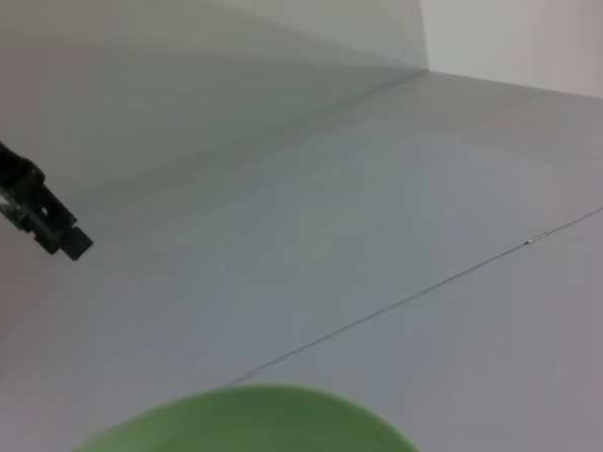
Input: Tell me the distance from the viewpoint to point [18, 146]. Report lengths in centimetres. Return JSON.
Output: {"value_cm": 114.7}
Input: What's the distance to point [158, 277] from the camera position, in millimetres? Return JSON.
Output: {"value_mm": 896}
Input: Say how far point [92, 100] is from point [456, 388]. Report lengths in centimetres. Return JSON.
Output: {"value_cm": 88.3}
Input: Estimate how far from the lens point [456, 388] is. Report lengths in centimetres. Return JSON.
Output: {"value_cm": 59.7}
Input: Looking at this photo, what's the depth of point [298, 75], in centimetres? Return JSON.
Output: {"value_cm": 134.1}
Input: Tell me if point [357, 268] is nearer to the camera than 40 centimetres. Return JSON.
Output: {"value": false}
